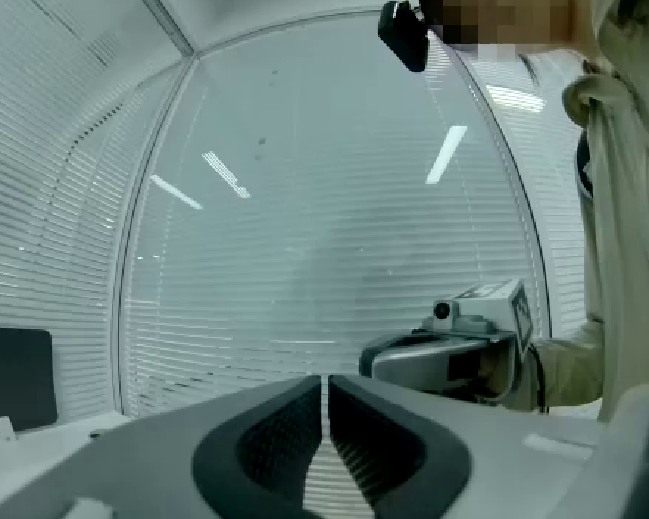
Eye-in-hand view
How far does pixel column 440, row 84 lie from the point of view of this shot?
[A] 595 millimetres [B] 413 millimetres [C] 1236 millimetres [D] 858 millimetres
[A] 595 millimetres
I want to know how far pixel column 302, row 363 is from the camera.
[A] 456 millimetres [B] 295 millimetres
[A] 456 millimetres
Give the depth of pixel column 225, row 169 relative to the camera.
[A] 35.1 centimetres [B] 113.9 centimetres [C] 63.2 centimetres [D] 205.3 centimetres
[C] 63.2 centimetres
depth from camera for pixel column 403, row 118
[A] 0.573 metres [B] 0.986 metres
[A] 0.573 metres
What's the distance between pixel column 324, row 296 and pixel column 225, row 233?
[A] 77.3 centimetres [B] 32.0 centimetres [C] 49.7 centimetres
[B] 32.0 centimetres
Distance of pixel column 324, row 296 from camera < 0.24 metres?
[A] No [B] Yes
[A] No
